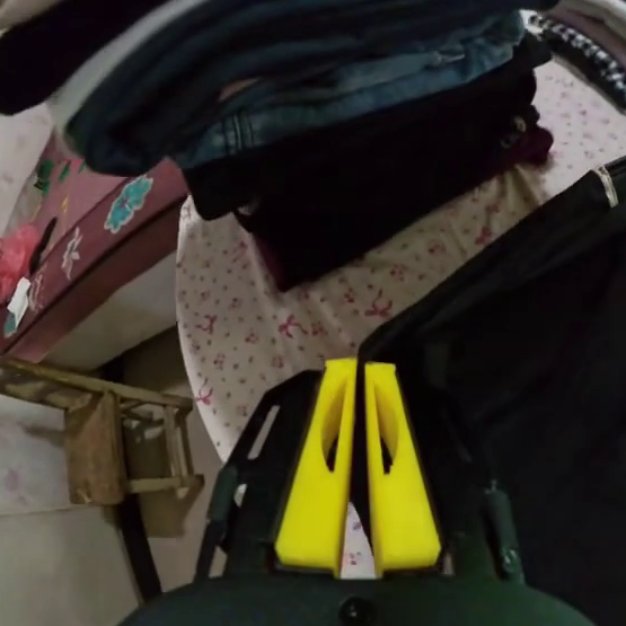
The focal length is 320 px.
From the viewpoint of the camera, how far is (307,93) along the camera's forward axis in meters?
0.217

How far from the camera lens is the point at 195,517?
126.6 cm

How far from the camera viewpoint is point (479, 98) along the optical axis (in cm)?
25.1

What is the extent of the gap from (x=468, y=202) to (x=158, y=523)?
187.8 centimetres

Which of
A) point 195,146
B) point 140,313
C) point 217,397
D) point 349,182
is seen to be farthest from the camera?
point 140,313

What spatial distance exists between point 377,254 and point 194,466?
1401 mm

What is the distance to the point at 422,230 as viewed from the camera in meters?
0.357

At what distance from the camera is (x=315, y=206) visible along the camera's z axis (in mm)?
297

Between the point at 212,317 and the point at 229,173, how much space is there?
230mm

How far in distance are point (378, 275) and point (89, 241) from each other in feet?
3.118

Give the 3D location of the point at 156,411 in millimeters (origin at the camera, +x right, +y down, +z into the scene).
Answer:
(-838, 479, 1516)

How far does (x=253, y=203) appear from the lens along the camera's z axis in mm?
276

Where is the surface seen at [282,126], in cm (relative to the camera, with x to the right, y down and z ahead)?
(-2.7, -14.5, 22.9)

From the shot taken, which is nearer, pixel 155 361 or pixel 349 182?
pixel 349 182

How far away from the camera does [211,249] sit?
0.473 m

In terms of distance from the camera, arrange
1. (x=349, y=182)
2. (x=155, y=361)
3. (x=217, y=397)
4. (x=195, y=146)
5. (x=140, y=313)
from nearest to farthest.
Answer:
1. (x=195, y=146)
2. (x=349, y=182)
3. (x=217, y=397)
4. (x=140, y=313)
5. (x=155, y=361)

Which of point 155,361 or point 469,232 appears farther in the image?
point 155,361

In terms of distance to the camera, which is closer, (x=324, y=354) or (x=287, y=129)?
(x=287, y=129)

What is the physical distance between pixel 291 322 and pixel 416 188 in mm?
206

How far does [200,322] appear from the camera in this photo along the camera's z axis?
434mm

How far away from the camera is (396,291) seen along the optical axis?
13.54 inches

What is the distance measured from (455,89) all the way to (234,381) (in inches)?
15.52

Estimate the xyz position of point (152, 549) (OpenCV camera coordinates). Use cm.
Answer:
(-94.4, 122.8, 131.1)
